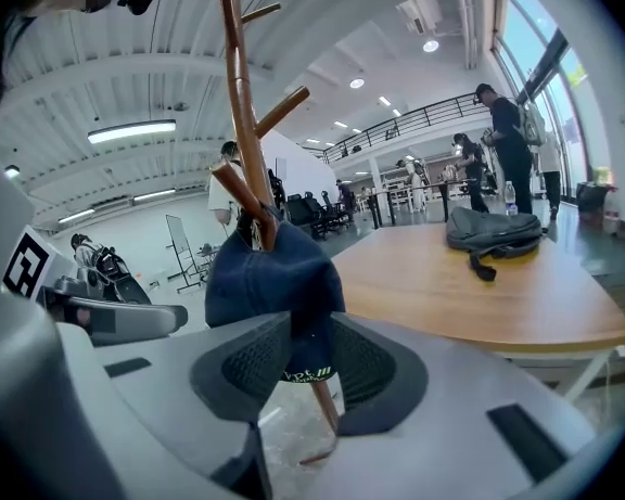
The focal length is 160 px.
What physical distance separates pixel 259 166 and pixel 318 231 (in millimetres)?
3780

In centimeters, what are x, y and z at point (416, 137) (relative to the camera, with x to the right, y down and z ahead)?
(372.9, -391.8, 446.3)

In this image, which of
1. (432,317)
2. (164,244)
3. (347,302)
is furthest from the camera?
(164,244)

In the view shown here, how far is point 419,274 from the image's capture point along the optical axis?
49.4cm

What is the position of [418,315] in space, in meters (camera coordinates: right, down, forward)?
(0.248, 0.156, 0.338)

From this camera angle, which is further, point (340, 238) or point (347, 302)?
point (340, 238)

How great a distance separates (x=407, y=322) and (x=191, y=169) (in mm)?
5329

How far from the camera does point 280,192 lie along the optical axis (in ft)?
3.337

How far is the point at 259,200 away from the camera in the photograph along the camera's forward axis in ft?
0.605

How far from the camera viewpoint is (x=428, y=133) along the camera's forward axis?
413.2 centimetres

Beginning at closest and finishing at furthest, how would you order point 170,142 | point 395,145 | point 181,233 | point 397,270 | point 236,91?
point 236,91 < point 397,270 < point 170,142 < point 181,233 < point 395,145

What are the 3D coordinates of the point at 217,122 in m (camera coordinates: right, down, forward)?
(-1.638, -2.187, 2.073)

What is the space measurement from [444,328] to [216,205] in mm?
1156

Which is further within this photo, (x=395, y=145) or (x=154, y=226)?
(x=395, y=145)

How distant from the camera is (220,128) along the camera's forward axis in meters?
2.308

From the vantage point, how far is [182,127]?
1.821m

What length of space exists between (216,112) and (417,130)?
6114 millimetres

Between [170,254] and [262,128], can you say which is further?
[170,254]

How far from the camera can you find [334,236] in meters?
3.695

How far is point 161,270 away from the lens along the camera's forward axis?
406.6 cm

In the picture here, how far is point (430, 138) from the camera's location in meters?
4.133

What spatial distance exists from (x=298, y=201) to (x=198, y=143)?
251.3cm

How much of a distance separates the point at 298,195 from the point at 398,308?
369.5cm
